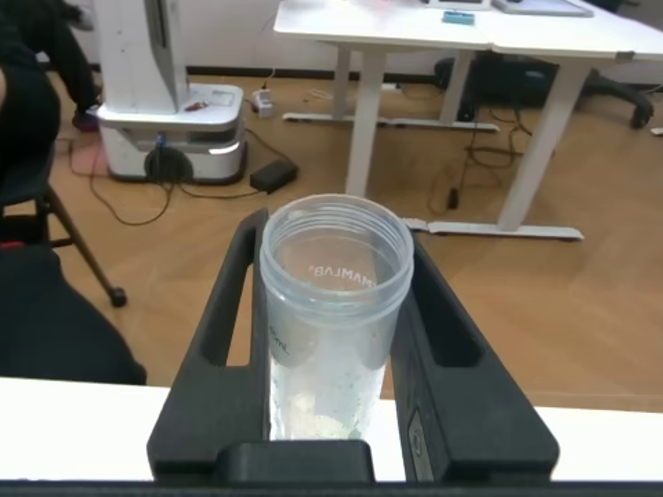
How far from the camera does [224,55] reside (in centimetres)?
293.3

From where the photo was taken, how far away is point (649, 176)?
7.473 feet

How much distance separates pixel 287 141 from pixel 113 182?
0.87 metres

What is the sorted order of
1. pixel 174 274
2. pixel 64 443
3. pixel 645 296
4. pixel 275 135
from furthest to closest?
pixel 275 135 > pixel 645 296 > pixel 174 274 > pixel 64 443

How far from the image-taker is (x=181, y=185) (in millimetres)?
1861

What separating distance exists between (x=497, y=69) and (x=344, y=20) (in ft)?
5.77

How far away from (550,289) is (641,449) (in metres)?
1.31

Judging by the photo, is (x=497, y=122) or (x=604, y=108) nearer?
(x=497, y=122)

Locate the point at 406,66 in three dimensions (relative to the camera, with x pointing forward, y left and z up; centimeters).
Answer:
(305.4, -49.8, 122.3)

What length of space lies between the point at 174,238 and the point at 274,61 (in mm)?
1861

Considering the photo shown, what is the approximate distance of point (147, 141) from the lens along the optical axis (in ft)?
5.75

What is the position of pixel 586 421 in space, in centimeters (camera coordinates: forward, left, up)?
(37.7, -20.2, -13.9)

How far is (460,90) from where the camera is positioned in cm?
240.5

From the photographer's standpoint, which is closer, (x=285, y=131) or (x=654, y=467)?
(x=654, y=467)

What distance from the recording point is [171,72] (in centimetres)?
165.9

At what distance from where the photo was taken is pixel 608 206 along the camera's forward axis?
2.03 metres

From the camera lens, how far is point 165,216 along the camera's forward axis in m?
1.69
